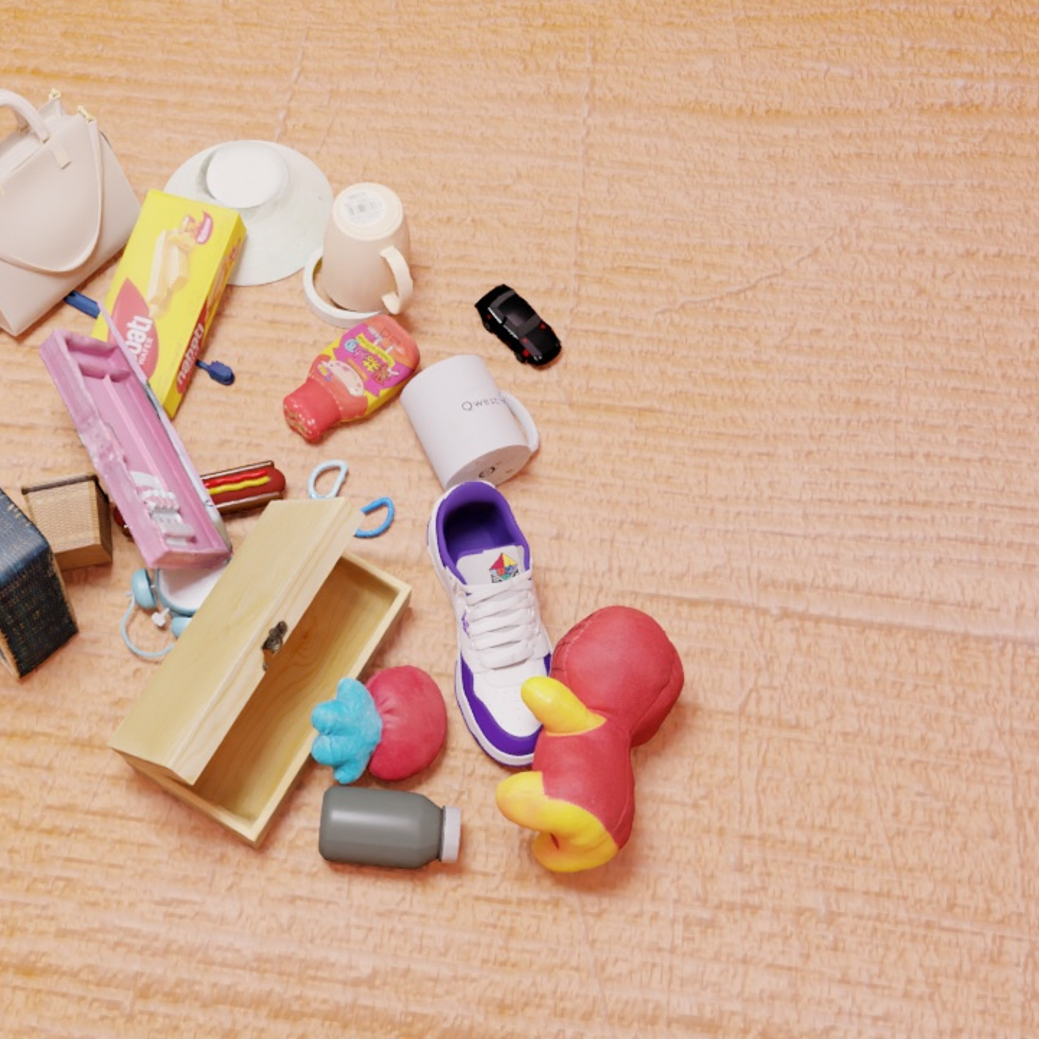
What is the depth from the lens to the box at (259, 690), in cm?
106.7
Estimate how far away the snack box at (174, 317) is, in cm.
122.5
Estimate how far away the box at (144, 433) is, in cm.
111.2
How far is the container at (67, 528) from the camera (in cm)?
112.9
